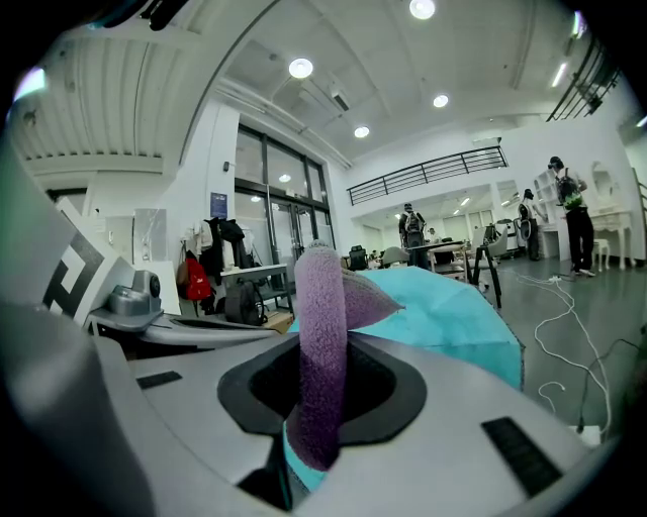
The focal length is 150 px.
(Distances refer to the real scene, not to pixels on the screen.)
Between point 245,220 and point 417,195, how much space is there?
5.305 metres

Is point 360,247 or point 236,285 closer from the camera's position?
point 236,285

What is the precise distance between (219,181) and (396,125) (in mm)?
5878

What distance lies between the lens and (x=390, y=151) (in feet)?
16.507

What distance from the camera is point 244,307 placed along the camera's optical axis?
1.100 meters

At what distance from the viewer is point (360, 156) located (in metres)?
5.838

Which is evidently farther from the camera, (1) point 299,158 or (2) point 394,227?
(2) point 394,227

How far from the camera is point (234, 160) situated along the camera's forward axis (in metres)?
2.465

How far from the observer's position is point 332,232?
5.417m

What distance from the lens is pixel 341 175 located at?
598.4 centimetres

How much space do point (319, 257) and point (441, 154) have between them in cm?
663.0

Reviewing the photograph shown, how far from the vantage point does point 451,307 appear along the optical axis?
34.7 centimetres

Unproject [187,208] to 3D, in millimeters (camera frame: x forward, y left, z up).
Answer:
(1798, 2130, 728)

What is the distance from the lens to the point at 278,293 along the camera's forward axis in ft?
6.132

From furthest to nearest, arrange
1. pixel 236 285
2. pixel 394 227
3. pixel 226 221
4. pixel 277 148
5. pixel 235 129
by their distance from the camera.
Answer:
1. pixel 394 227
2. pixel 277 148
3. pixel 235 129
4. pixel 226 221
5. pixel 236 285

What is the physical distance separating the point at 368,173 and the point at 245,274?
6.101 m

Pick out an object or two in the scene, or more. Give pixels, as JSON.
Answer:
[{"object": "cloth", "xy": [320, 293]}]

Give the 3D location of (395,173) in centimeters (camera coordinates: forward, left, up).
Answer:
(503.0, -258.3, 311.2)
